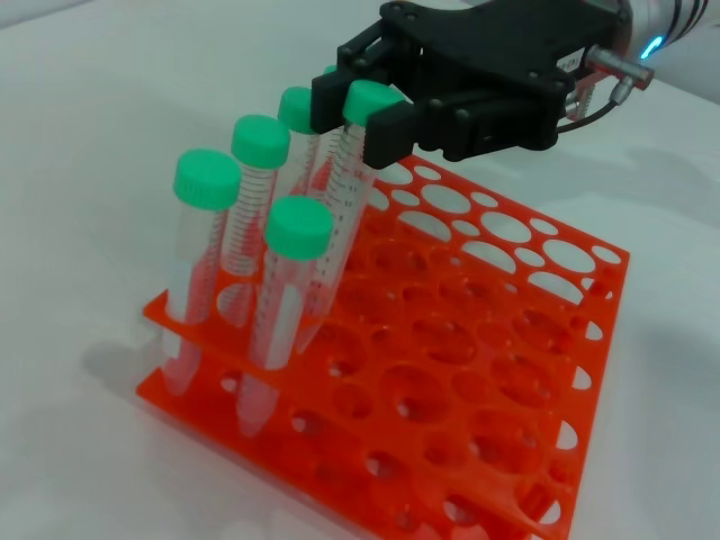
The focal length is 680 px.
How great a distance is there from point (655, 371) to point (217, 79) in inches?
14.25

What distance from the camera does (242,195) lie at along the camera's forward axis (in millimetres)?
254

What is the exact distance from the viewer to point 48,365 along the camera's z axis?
0.28 meters

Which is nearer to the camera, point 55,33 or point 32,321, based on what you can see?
point 32,321

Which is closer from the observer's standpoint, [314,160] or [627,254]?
[314,160]

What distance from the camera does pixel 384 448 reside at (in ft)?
0.75

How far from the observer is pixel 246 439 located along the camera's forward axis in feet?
0.89

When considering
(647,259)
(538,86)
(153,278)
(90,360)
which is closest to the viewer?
(538,86)

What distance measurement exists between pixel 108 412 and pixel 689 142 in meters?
0.63

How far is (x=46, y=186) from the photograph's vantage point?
36.9 cm

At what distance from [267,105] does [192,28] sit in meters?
0.12

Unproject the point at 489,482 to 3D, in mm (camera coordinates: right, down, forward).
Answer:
(45, 69, 226)

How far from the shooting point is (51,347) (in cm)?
29.0

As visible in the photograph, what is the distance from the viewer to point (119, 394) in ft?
0.92

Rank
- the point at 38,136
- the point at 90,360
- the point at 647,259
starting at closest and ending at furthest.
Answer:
the point at 90,360, the point at 38,136, the point at 647,259

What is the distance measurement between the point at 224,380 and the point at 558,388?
13.9 cm

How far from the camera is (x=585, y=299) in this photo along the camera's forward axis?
1.119 ft

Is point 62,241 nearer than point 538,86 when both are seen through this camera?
No

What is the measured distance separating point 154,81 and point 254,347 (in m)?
0.31

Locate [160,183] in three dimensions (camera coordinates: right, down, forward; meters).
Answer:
(-0.111, -0.052, 0.398)

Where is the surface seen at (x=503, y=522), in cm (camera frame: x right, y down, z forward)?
(5.8, 9.6, 26.5)

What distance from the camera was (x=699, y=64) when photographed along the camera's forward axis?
0.81 m

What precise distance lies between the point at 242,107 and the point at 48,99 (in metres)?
0.13
